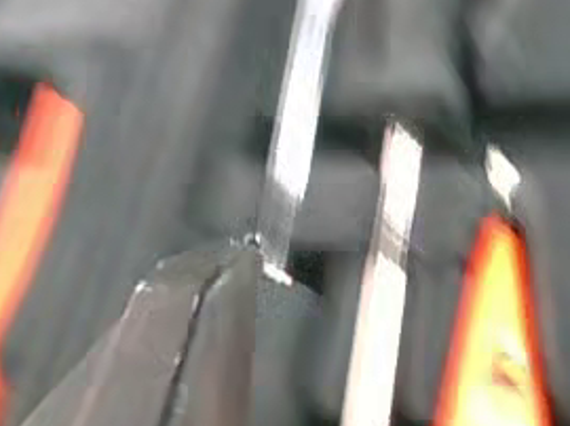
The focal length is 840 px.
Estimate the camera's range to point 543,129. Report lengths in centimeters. 16.7
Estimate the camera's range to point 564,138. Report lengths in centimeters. 16.5
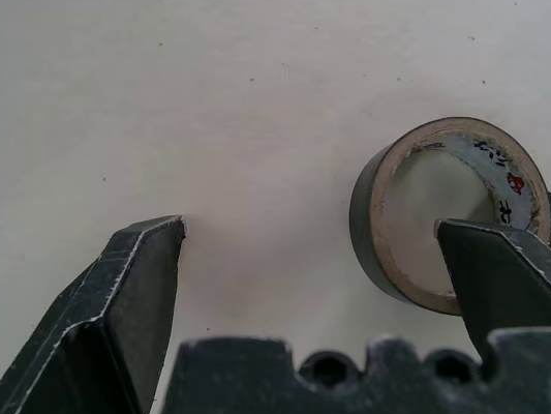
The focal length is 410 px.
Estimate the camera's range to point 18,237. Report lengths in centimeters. 10.5
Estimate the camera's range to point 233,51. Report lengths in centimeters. 11.5
